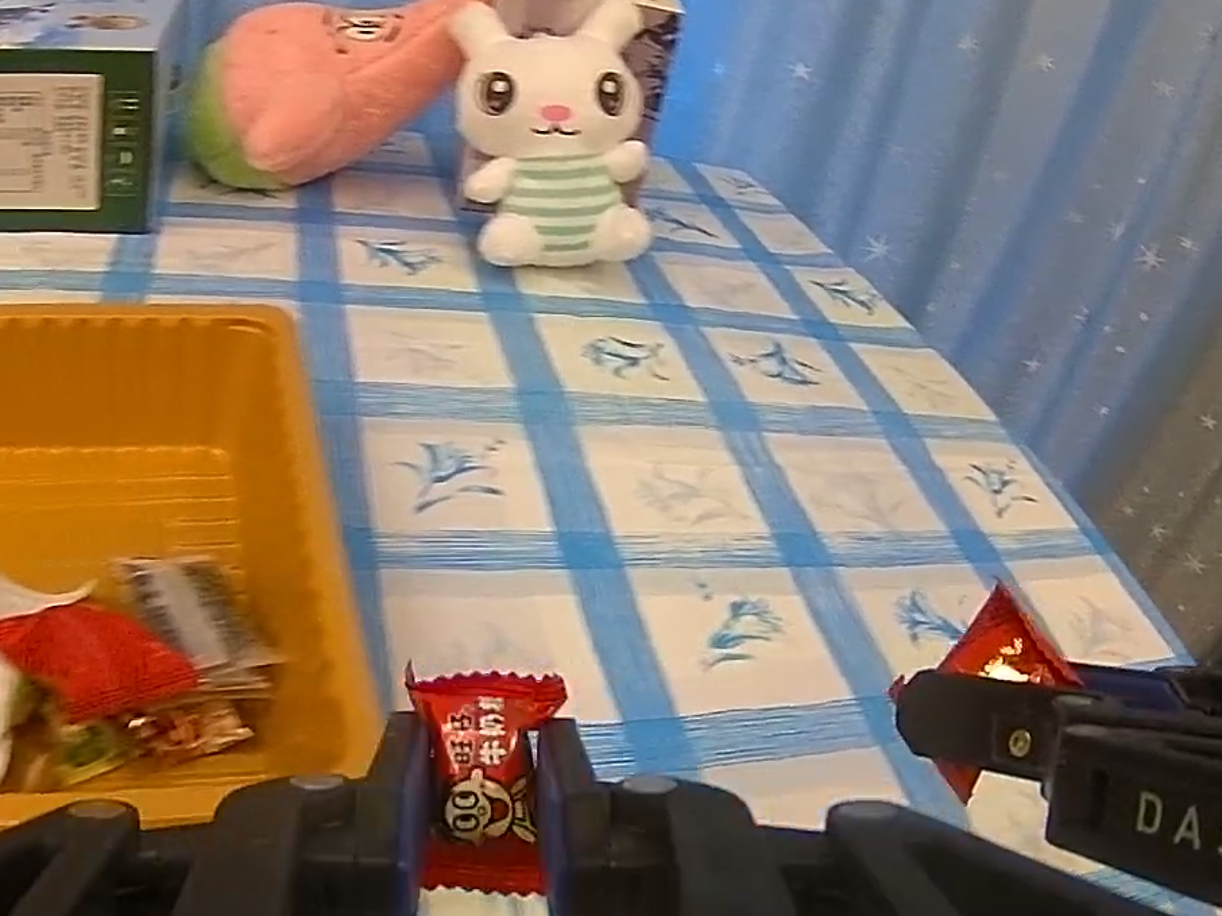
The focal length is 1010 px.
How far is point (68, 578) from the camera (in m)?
0.40
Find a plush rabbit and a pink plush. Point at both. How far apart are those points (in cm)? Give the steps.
Plush rabbit: at (549, 112), depth ≈ 62.1 cm
Pink plush: at (301, 88), depth ≈ 64.6 cm
Difference in the image plane ≈ 17.1 cm
Depth difference = 64.6 − 62.1 = 2.5 cm
Total distance = √(difference in the image plane² + depth difference²) = √(17.1² + 2.5²) = 17.3 cm
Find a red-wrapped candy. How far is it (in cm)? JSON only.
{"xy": [482, 715], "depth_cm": 15.3}
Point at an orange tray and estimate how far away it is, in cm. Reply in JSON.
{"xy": [46, 441], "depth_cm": 45.1}
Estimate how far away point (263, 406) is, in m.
0.44
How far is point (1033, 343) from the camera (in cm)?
106.9
